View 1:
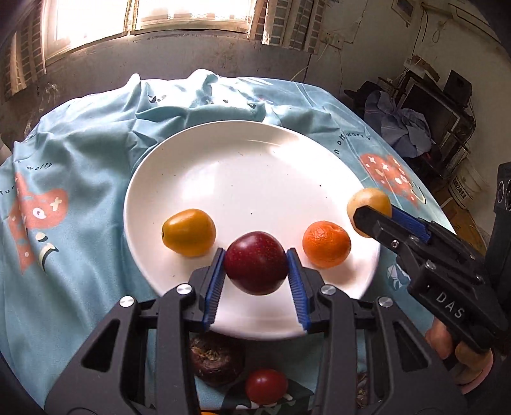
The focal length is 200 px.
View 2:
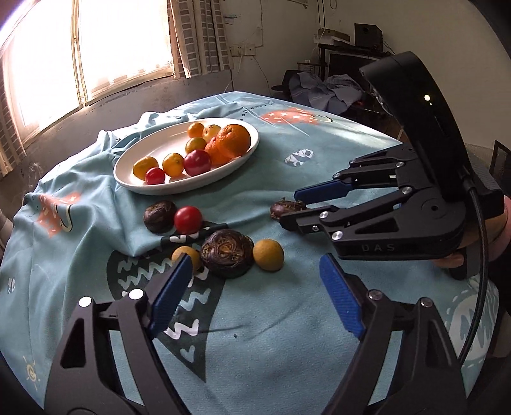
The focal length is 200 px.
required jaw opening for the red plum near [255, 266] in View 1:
4 cm
